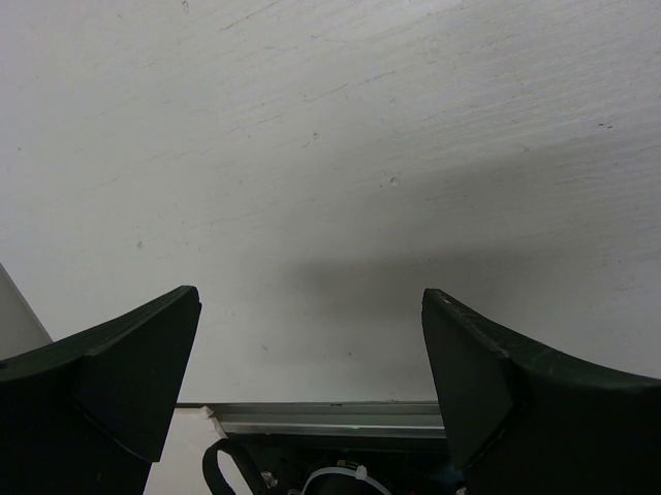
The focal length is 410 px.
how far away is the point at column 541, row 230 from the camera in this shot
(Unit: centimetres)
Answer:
17.5
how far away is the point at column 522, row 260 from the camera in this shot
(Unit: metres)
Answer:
0.184
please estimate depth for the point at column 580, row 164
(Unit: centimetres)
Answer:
15.9
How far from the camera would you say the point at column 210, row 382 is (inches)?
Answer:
11.9
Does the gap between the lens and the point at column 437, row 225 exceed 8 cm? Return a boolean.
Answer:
true
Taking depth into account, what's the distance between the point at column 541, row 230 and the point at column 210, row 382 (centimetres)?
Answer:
24.4
